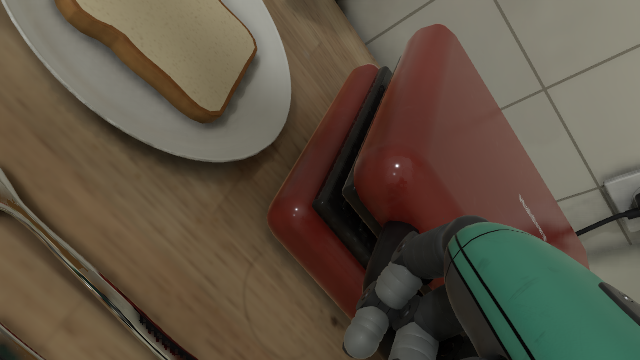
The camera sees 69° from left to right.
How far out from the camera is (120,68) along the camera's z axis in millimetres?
255

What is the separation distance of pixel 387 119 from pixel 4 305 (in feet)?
0.659

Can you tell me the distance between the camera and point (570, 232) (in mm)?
443

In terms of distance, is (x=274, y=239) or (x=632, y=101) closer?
(x=274, y=239)

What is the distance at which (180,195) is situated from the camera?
0.262 m

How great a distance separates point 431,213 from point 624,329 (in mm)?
156

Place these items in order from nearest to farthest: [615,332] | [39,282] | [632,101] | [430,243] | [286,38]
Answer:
[615,332] → [430,243] → [39,282] → [286,38] → [632,101]

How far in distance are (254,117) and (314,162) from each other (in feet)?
0.179

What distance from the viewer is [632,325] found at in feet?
0.280

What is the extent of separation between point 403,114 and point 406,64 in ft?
0.267

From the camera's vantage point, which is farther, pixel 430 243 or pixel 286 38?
pixel 286 38

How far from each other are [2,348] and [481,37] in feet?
1.612

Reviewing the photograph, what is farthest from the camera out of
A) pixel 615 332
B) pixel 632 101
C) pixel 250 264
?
pixel 632 101

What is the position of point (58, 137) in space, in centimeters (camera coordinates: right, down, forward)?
(-12.4, -2.0, 22.1)

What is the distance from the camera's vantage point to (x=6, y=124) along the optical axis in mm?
205

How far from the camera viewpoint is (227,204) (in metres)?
0.287

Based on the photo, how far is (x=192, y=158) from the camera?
252 millimetres

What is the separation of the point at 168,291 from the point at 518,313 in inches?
7.30

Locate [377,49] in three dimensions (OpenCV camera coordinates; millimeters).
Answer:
(67, -153, 544)

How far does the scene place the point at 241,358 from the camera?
0.831 ft

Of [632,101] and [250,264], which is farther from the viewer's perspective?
[632,101]

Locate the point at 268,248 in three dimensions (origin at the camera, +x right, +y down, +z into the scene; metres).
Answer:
(-0.033, 0.044, 0.300)

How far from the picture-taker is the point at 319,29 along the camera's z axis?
1.538 feet
